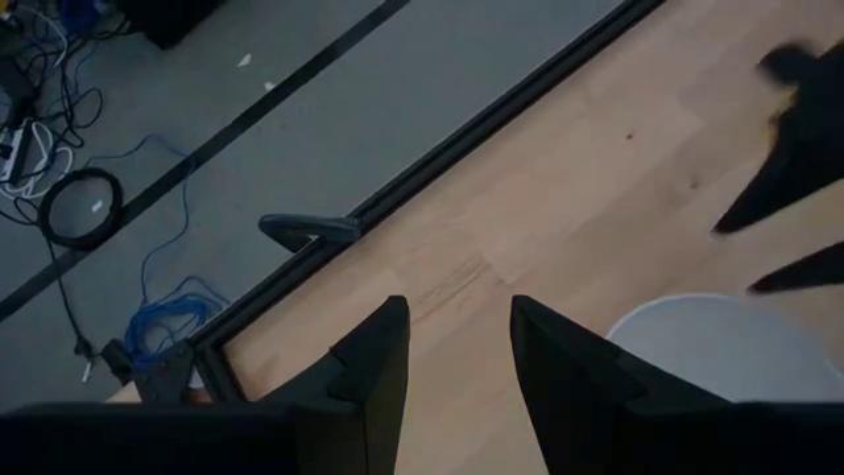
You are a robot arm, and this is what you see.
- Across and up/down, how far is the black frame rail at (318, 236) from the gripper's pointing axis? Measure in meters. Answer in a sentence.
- The gripper should go 0.114 meters to the left and 0.080 meters down.
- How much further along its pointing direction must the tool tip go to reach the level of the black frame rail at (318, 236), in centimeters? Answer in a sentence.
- Along the tool axis, the black frame rail at (318, 236) sits beyond the tool tip by 29.1 centimeters.
